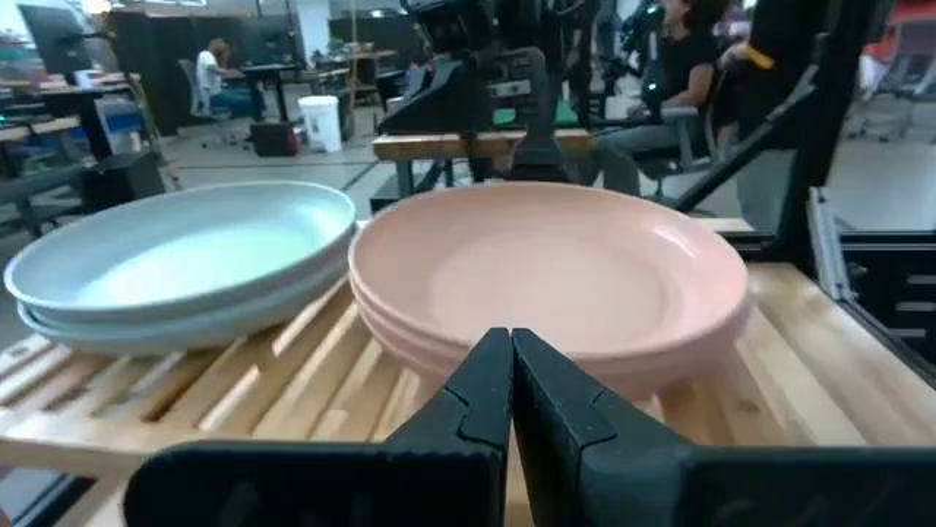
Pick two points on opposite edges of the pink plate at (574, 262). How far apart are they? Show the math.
Real span ~ 18.7 cm
Opposite edges: (352, 244), (745, 299)
Span in pixels = sqrt((745 - 352)**2 + (299 - 244)**2) = 397 px
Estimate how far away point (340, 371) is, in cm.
24.0
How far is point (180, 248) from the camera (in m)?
0.335
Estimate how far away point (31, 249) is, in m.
0.276
